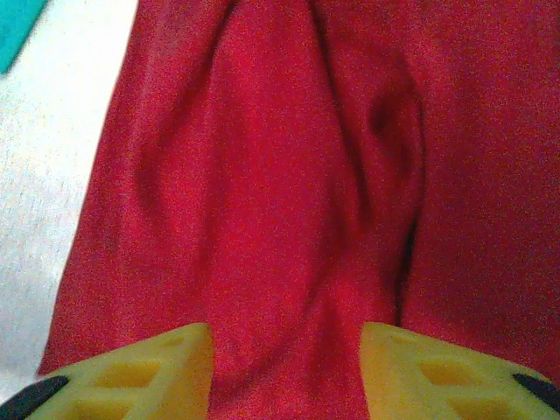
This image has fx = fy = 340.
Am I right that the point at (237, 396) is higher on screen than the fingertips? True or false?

False.

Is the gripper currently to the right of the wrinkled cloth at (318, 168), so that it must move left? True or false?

False

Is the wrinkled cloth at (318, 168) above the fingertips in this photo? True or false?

True.

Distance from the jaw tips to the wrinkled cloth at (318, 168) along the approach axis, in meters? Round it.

0.10 meters more.

